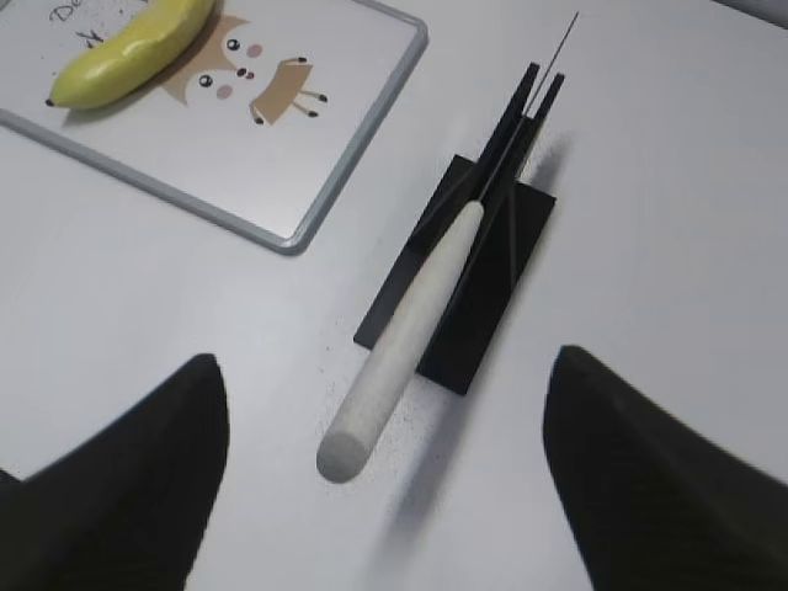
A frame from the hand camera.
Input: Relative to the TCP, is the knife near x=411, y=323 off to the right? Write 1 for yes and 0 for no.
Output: 1
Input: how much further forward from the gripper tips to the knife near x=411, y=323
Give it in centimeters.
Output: 10.8 cm
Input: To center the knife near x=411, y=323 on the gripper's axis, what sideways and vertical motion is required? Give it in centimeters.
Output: right by 1.0 cm; down by 4.3 cm
